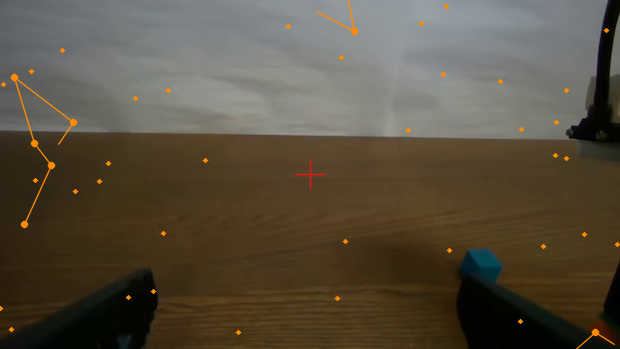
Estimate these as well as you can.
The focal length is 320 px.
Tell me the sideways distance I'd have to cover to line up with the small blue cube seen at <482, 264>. 17.2 cm right
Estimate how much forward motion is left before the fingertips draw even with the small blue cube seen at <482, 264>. 18.6 cm
